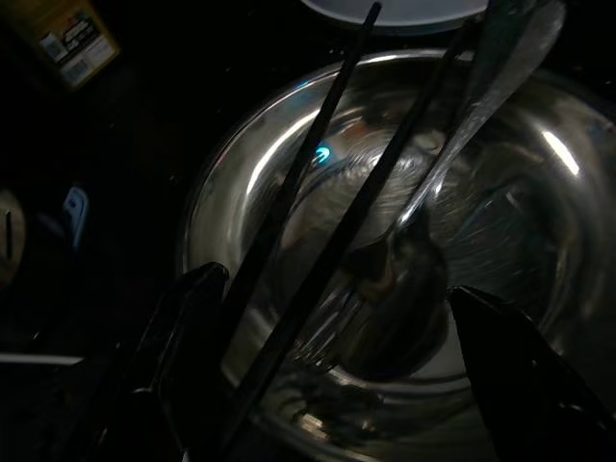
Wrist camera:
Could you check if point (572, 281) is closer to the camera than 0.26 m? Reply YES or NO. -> YES
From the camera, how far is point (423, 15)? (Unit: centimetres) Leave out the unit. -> 27.0
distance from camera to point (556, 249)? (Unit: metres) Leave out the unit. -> 0.156
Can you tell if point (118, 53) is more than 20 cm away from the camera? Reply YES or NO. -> YES
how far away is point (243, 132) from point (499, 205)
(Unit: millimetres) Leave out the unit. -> 122
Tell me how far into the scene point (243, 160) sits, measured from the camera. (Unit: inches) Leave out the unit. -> 7.3
